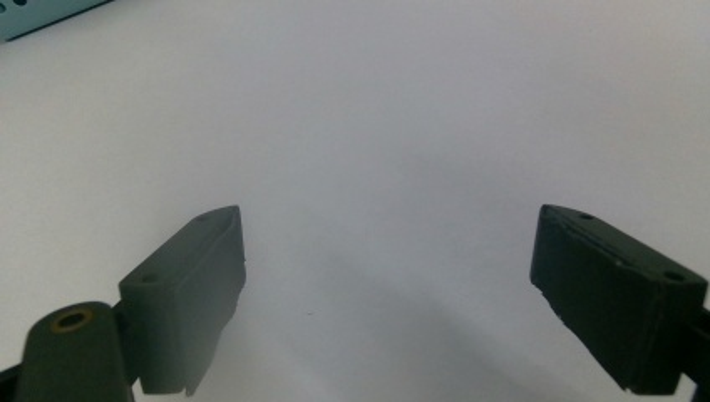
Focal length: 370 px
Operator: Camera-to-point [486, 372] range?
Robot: 4.9 inches.
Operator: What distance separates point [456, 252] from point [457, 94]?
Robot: 4.0 inches.
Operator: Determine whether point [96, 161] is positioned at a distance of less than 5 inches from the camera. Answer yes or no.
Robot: No.
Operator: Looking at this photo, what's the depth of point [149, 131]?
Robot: 8.3 inches.
